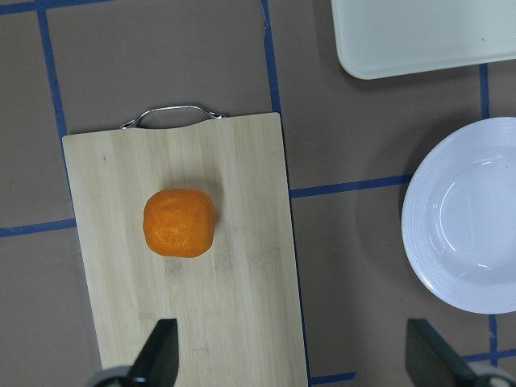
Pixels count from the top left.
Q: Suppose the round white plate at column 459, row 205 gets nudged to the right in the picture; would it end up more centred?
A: no
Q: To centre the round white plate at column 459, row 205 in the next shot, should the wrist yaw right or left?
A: right
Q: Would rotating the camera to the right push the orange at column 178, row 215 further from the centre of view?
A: yes
